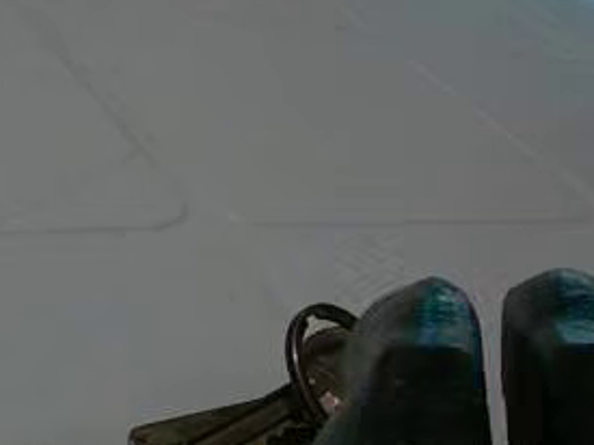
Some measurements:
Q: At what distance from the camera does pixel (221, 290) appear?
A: about 15.6 cm
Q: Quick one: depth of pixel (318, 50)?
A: about 27.1 cm
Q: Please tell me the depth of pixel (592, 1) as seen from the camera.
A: about 48.7 cm
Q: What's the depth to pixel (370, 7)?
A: about 32.9 cm
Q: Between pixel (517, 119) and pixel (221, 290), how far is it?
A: about 15.4 cm
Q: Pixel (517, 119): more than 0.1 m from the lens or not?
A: yep
